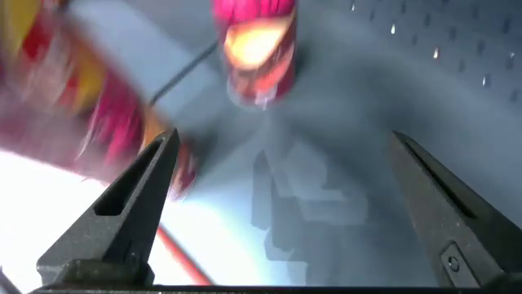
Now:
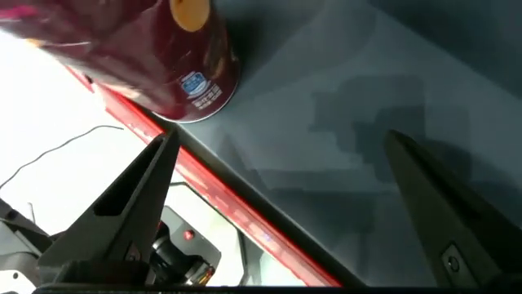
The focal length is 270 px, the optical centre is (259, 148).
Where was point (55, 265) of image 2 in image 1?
on the gripper
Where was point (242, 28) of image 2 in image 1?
[200, 134]
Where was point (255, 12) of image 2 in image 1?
[211, 124]
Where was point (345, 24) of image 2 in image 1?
[271, 137]
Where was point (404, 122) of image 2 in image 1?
[307, 209]
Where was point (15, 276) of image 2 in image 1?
out of view
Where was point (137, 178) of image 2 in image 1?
on the gripper
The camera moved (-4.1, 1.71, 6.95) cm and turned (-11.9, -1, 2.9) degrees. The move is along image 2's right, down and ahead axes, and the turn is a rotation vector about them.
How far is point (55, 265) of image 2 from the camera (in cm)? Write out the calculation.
In image 1: it moves with the camera, so can't triangulate
Depth by eye ≈ 6.5 cm
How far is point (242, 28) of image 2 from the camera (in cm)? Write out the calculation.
In image 1: (200, 134)
Lens distortion: small
Corrected for the turn = (200, 134) rotated by (11.9, 1, -2.9) degrees = (201, 80)
Parallax in y = 80 − 28 = 52 px
Pixels from centre = 80 − 148 = -68 px
Depth = (focal length × move down − pixels from centre × move ahead) / parallax = (270 × 1.71 − (-68) × 6.95) / 52 = (461.7 − (-472.6)) / 52 = 934.3 / 52 = 18.0 cm
